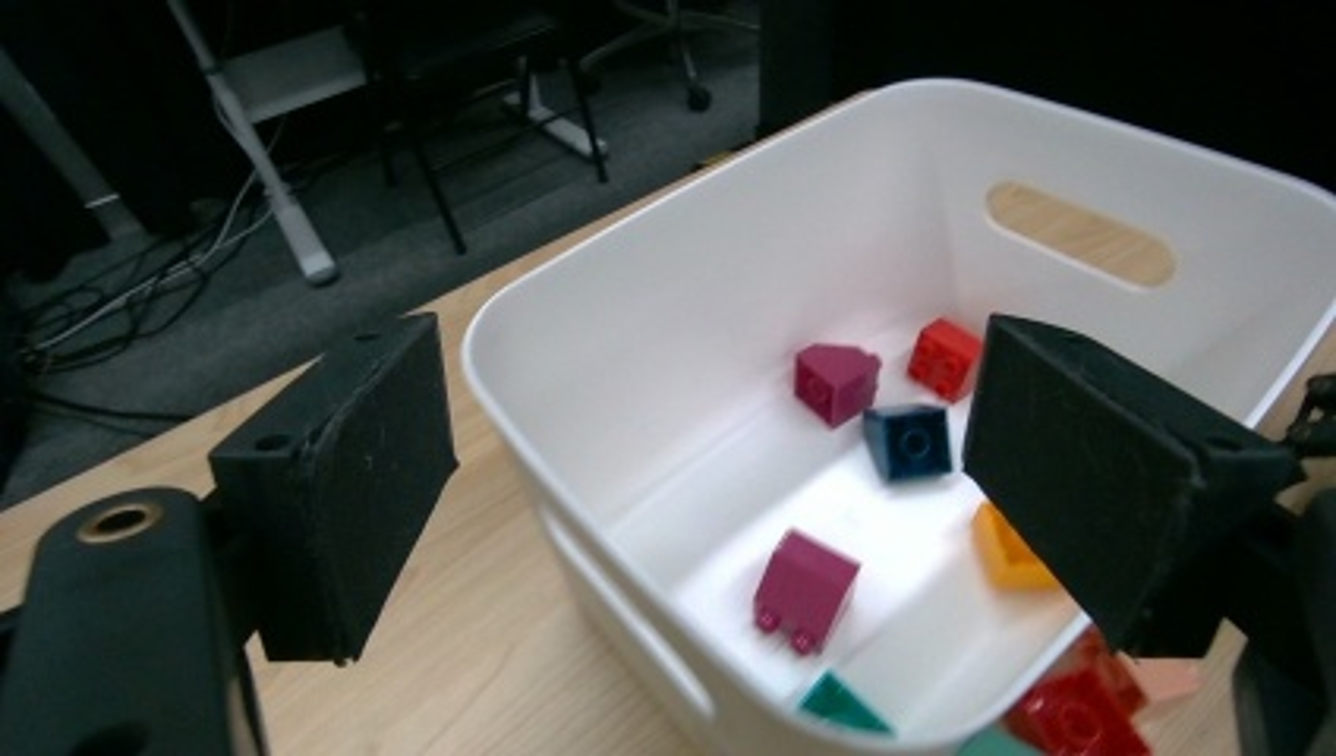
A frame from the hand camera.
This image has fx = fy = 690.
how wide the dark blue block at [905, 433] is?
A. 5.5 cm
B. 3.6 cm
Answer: B. 3.6 cm
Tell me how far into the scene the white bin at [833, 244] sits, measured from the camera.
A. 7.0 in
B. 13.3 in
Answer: B. 13.3 in
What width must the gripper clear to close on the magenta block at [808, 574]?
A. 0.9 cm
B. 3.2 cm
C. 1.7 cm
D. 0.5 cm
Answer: B. 3.2 cm
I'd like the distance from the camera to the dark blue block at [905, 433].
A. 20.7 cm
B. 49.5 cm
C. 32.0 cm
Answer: C. 32.0 cm
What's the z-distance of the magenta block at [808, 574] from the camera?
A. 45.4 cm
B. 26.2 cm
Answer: B. 26.2 cm
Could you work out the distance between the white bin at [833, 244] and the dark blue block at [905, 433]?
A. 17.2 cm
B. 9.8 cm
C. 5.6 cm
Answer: B. 9.8 cm
